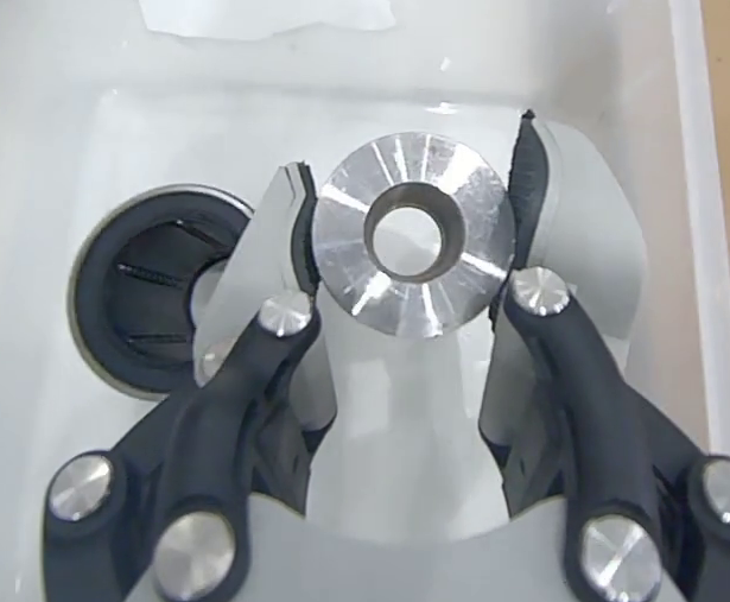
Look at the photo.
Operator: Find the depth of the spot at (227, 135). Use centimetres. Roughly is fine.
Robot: 22 centimetres
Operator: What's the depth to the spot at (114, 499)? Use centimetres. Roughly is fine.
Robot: 8 centimetres
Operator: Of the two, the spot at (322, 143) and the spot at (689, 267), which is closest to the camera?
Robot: The spot at (689, 267)
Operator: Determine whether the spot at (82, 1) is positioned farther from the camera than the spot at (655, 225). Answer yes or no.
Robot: Yes
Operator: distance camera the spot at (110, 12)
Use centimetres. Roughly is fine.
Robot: 17 centimetres
